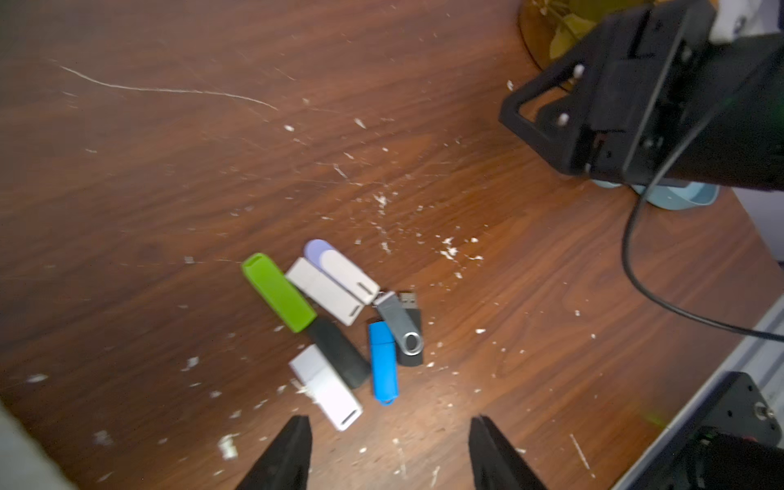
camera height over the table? The camera is at 8.3 in.
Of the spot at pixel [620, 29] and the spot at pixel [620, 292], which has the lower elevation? The spot at pixel [620, 292] is lower.
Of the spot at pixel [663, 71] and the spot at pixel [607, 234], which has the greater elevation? It's the spot at pixel [663, 71].
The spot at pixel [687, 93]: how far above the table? Its height is 5.4 in.
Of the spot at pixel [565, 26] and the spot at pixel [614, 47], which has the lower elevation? It's the spot at pixel [565, 26].
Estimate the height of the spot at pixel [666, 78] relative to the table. Its height is 5.5 in.
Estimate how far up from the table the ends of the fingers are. The tips are 4.4 in up.
